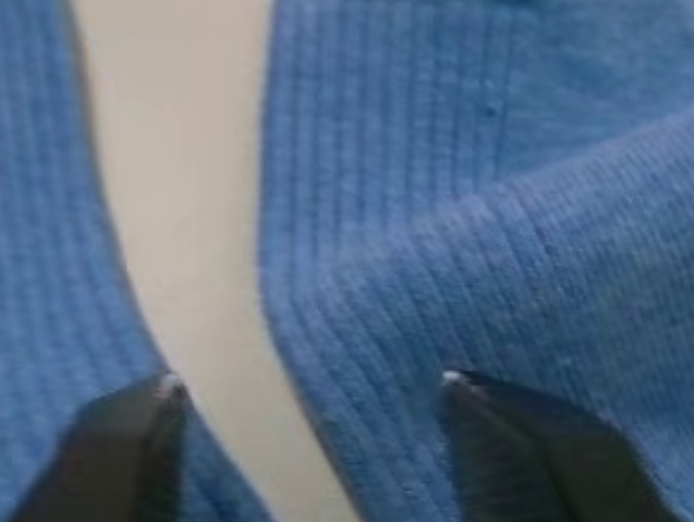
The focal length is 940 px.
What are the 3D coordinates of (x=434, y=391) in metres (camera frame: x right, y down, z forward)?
(0.010, 0.015, 0.108)

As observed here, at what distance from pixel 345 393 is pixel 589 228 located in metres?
0.03

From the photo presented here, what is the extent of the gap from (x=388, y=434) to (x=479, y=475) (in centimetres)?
1.9

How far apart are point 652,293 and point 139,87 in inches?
3.14

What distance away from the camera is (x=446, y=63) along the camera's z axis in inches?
5.55

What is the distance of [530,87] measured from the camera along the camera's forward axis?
142 millimetres

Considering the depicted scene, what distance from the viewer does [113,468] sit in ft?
0.24

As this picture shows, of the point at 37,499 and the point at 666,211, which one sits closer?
the point at 37,499

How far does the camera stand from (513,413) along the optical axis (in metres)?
0.09

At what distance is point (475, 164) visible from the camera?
135 mm

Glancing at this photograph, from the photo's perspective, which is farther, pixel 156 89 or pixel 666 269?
pixel 156 89

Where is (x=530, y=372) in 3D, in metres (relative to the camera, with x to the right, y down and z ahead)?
(0.021, 0.013, 0.109)

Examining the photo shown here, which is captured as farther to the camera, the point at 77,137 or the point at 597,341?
the point at 77,137

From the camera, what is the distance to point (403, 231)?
113 millimetres

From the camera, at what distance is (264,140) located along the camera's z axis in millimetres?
137

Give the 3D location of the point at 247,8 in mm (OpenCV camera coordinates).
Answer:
(-16, -41, 153)

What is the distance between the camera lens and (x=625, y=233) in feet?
0.36

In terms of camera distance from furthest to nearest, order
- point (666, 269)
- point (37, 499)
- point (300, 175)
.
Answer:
1. point (300, 175)
2. point (666, 269)
3. point (37, 499)

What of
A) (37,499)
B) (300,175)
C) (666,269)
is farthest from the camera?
(300,175)

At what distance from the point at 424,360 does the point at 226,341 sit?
0.03 meters

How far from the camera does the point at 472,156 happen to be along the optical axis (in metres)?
0.14

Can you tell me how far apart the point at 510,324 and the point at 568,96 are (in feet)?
0.16

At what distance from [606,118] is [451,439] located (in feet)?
0.21
